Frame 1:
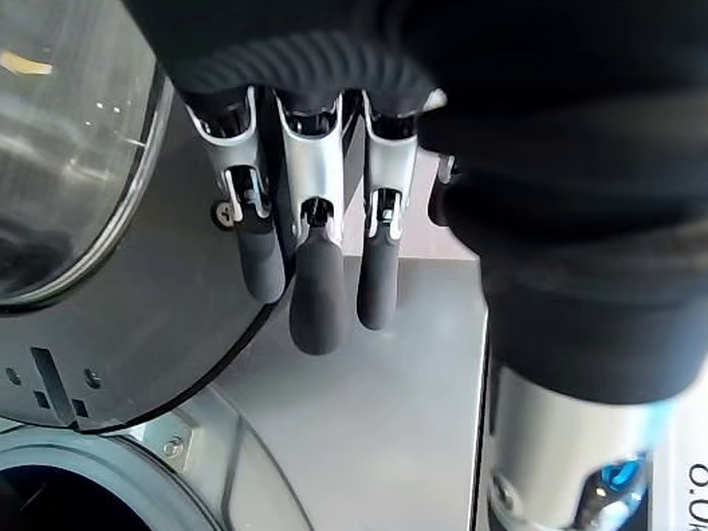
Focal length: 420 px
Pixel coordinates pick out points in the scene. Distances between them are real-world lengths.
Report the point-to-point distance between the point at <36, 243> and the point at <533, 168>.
8.3 inches

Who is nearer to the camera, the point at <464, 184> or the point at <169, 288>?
the point at <464, 184>

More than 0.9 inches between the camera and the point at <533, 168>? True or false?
true

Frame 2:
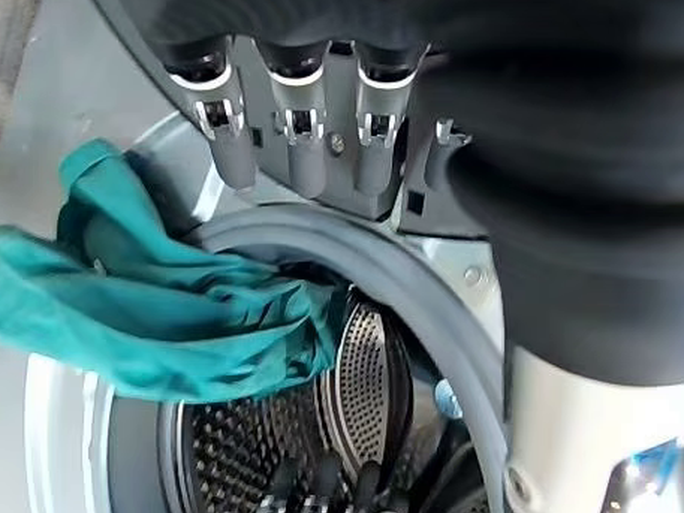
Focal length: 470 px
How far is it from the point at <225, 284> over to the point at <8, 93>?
12.4 inches

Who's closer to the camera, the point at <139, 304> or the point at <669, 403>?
the point at <669, 403>

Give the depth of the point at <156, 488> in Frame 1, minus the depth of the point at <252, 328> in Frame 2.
-3.5 inches

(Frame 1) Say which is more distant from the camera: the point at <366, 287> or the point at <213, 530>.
the point at <213, 530>

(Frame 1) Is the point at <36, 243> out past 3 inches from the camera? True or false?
true

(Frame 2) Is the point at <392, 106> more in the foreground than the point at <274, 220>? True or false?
true

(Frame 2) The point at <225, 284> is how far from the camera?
12.7 inches

